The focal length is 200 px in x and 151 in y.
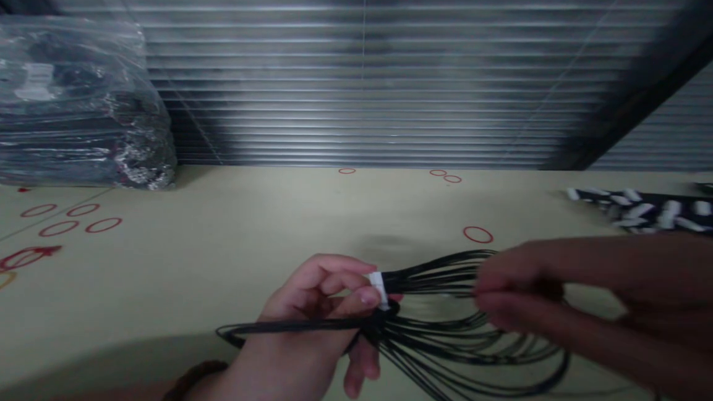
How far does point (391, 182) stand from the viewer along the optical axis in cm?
41.8

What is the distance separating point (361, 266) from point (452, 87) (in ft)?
1.500

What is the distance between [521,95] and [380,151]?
301 mm

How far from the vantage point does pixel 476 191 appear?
382 millimetres

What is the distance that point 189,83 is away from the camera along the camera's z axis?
1.190ft

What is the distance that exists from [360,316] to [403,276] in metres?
0.042

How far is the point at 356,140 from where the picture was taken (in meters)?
0.446

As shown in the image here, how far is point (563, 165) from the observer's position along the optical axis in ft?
1.549

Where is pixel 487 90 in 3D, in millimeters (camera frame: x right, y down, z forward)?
(251, -284, 376)

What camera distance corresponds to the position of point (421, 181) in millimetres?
424

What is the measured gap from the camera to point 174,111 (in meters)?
0.400

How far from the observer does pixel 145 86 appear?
30.1cm

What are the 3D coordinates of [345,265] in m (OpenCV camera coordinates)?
(-0.008, 0.061, 0.139)

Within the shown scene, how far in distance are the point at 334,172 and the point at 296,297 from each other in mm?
367

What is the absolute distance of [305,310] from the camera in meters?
0.131

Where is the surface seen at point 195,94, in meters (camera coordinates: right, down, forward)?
(-0.329, -0.290, 0.380)
